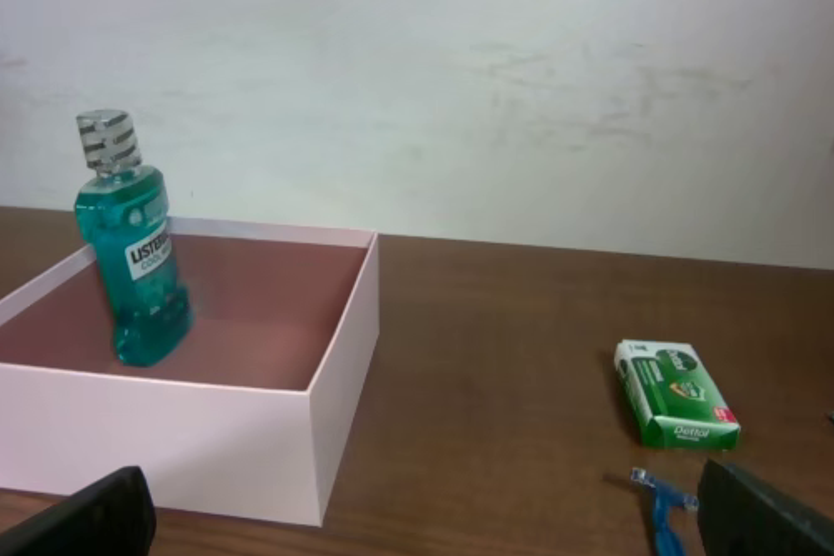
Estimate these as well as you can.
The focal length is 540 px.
Question: If the teal mouthwash bottle located at (122, 200) got shoved away from the green packet located at (685, 415), would it move to the right from the camera's view?
Answer: no

Question: If this photo were flipped left-to-right, would the teal mouthwash bottle located at (122, 200) appear to the left or right of the green packet located at (685, 415)?
Answer: right

